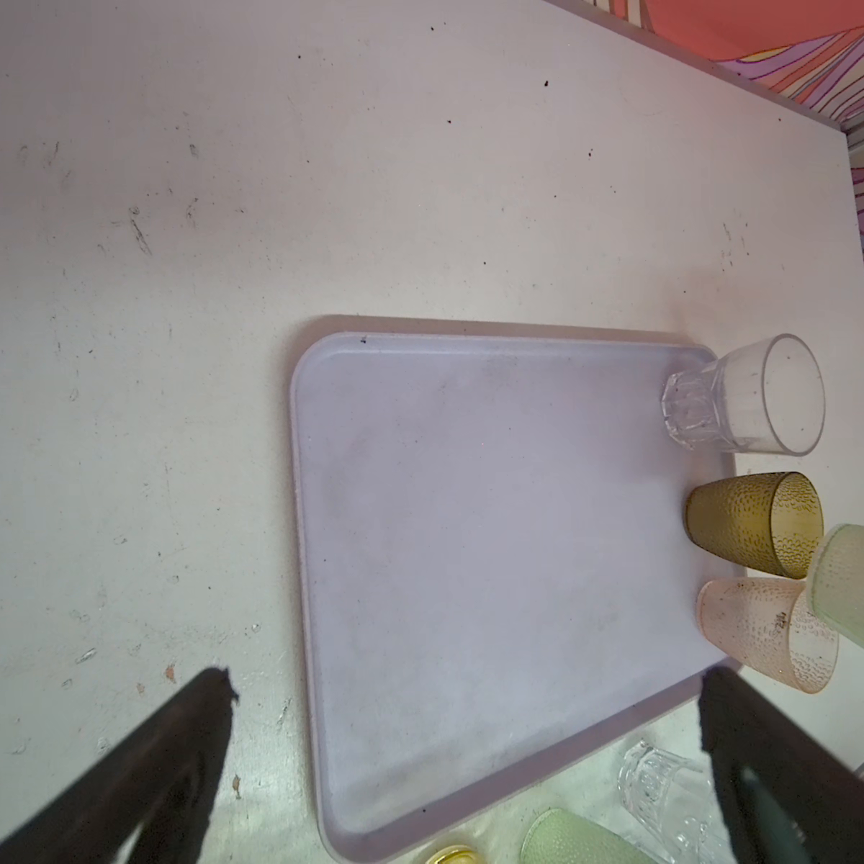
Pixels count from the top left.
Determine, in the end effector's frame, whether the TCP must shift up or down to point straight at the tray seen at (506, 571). down
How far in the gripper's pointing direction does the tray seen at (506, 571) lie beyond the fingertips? 0.183 m
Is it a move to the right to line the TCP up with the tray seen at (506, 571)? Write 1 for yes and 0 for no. 1
